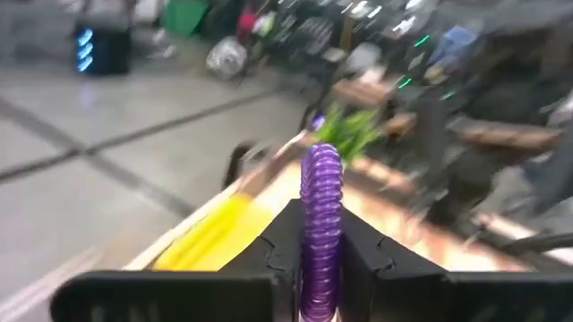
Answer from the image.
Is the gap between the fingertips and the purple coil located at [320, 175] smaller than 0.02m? no
